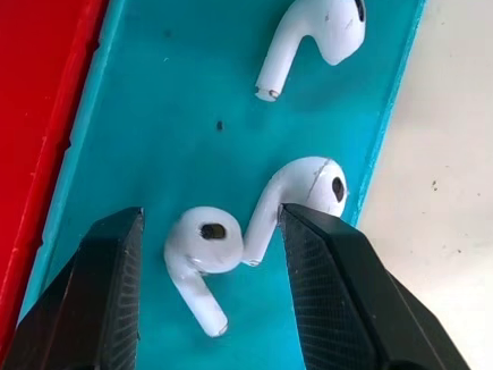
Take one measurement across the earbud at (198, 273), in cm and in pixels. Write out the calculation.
True size: about 2.6 cm
Edges: (191, 310), (212, 208)
Size in the image = sqrt((212 - 191)^2 + (310 - 208)^2) = 104 px
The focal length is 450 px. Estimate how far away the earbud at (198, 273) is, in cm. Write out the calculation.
Distance = focal length * true size / size in the image = 450 * 2.6 / 104 = 11.2 cm
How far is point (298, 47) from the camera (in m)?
0.115
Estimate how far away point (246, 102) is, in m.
0.114
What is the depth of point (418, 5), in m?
0.121
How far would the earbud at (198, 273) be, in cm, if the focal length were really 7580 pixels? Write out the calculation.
Distance = focal length * true size / size in the image = 7580 * 2.6 / 104 = 189.5 cm
